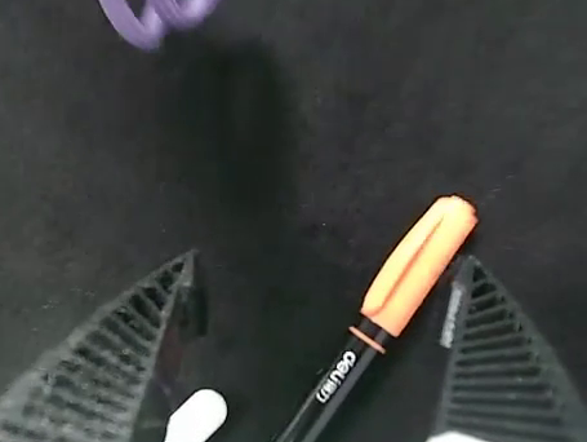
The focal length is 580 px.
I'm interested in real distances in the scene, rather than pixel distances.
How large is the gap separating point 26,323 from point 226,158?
83 mm

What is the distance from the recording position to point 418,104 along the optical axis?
0.595 feet

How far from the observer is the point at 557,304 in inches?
6.43

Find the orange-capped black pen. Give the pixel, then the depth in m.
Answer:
(394,295), 0.161 m

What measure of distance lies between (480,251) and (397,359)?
0.039 metres

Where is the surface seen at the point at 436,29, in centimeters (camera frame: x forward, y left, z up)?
(18.6, -4.6, 6.1)

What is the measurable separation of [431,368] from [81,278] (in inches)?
4.32

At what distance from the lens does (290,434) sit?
159 millimetres

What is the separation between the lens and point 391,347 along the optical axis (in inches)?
6.54

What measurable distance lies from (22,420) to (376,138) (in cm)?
12.7

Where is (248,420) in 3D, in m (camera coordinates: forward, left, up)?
(0.167, 0.013, -0.057)

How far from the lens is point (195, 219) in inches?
7.21

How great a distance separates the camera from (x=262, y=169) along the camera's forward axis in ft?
0.603

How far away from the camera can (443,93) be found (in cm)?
18.1

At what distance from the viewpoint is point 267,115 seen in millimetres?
188
